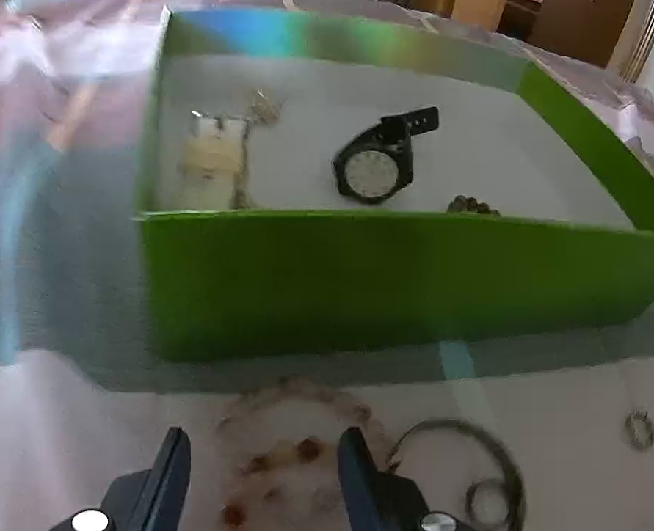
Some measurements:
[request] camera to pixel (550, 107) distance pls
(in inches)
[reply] 11.9 inches.
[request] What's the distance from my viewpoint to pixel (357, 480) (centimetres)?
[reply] 9.4 centimetres.
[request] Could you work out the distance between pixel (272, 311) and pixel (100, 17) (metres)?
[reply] 0.481 metres.
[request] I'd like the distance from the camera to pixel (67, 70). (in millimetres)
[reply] 318 millimetres.
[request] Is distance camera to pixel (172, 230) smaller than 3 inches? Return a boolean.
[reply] False
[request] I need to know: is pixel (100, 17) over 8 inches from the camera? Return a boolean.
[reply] True
